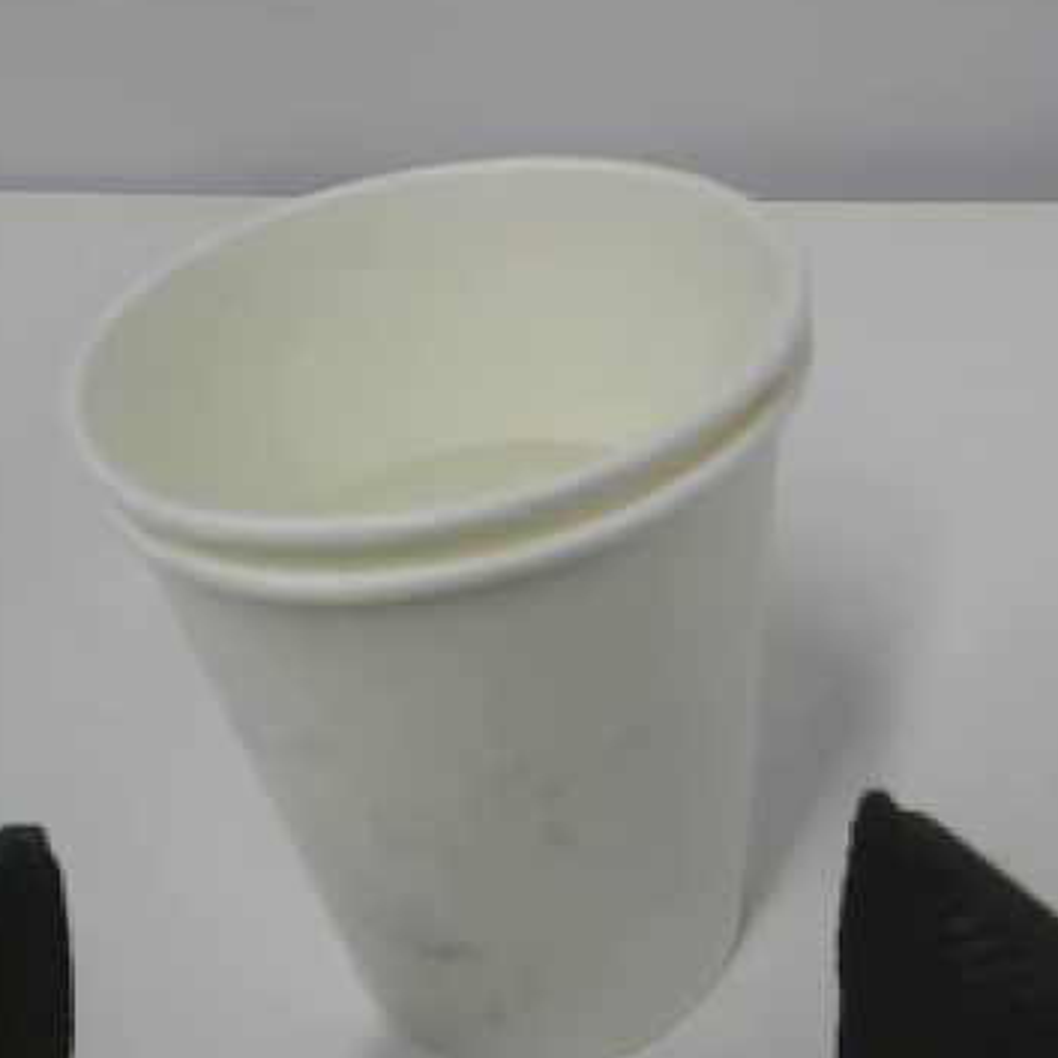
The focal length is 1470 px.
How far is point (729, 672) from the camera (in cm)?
15.0
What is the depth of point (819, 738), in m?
0.216
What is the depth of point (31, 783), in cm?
23.5
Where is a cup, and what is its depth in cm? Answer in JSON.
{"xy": [475, 714], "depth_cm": 13.0}
